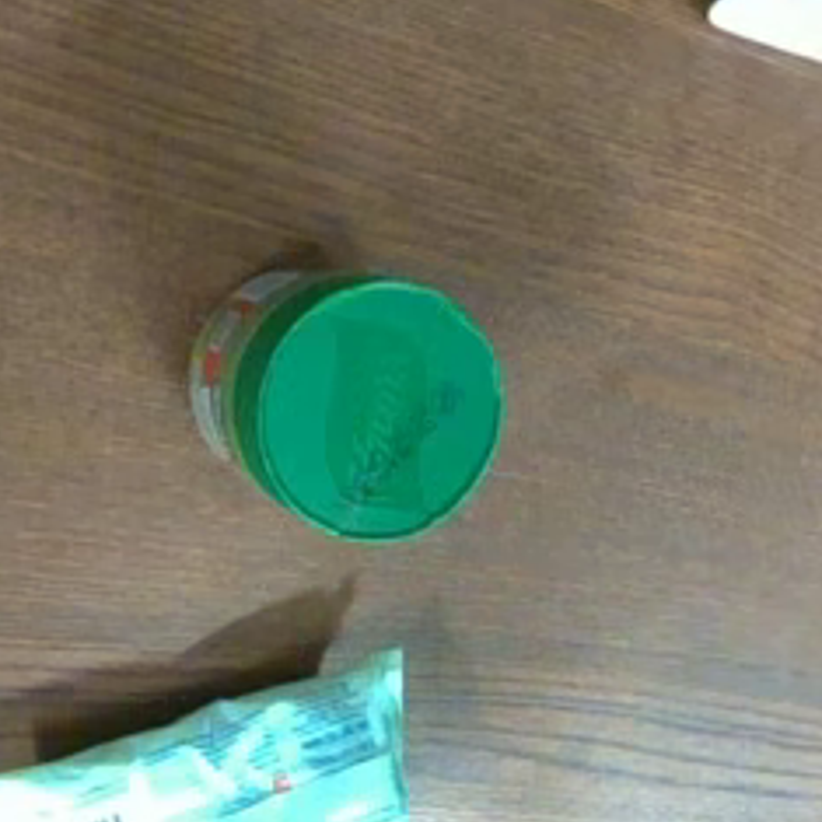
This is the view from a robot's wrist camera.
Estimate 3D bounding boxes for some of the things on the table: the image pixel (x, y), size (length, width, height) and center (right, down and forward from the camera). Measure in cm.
- jar with green lid: [362, 404], [6.9, 6.2, 8.3], [-2.6, -0.7, 31.8] cm

